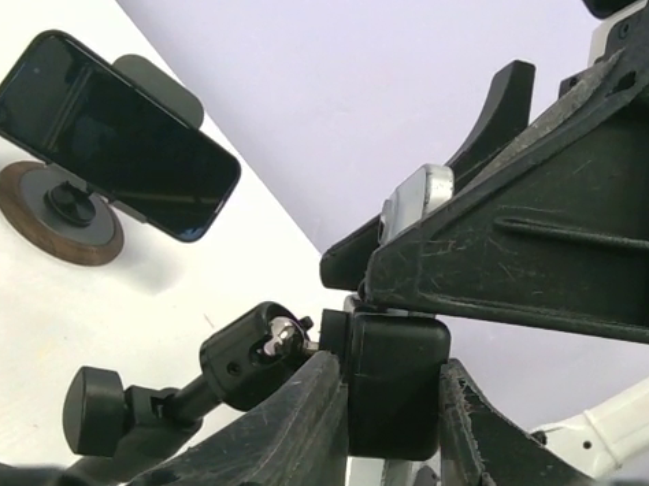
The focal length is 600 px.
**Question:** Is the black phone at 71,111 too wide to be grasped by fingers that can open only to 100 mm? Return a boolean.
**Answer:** false

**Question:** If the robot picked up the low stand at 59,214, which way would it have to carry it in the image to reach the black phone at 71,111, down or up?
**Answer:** up

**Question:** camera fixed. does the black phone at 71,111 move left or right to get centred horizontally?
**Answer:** right

